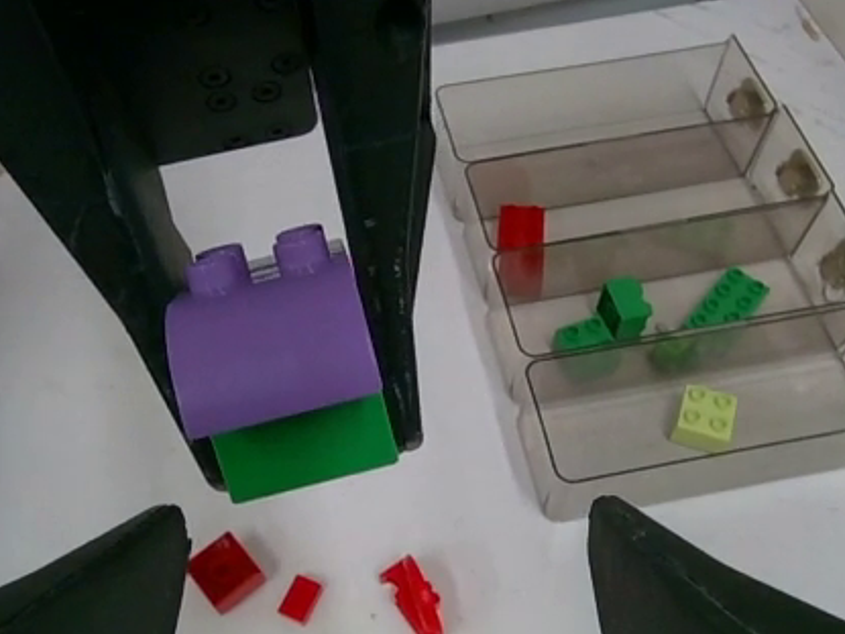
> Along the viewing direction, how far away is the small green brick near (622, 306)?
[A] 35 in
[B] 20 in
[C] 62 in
B
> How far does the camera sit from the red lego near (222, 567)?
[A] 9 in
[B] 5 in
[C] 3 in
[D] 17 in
D
